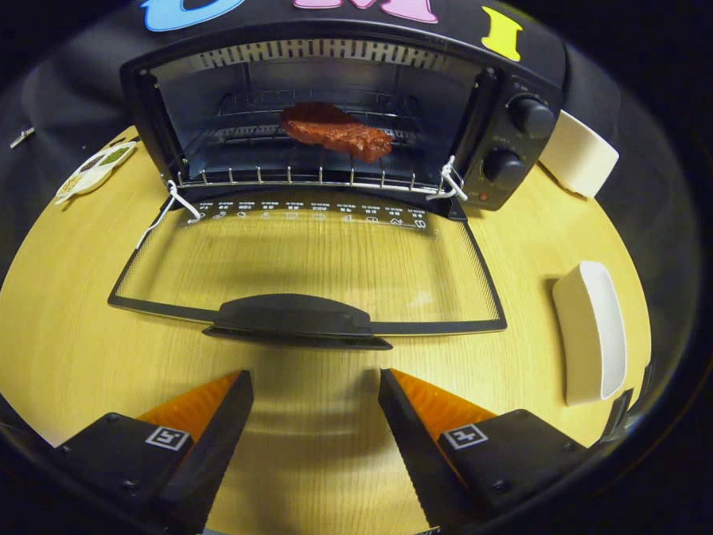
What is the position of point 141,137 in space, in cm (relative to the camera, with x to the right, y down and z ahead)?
(-16.3, -12.3, 12.7)

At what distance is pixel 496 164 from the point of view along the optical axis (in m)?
0.167

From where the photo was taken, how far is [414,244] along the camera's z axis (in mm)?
213

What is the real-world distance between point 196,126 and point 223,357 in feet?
0.779

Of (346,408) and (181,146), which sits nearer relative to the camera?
(346,408)

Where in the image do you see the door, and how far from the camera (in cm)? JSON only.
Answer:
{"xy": [308, 274], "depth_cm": 18.9}

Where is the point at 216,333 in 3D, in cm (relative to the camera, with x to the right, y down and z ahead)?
(-9.2, 5.2, 15.1)

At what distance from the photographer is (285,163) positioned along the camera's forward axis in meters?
0.230

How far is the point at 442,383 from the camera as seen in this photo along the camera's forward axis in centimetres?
15.6

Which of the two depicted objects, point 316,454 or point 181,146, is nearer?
point 316,454

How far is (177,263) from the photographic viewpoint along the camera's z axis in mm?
179

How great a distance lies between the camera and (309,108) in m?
0.177

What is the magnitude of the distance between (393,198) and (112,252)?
286mm

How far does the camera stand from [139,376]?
127mm

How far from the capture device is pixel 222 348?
152 mm

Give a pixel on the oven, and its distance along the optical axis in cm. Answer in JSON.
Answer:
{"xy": [324, 119], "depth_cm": 16.6}

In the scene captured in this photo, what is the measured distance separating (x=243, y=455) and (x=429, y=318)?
6.61 inches

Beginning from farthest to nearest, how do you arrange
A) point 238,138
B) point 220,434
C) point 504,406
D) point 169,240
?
point 238,138
point 169,240
point 504,406
point 220,434

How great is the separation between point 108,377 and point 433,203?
1.082 ft
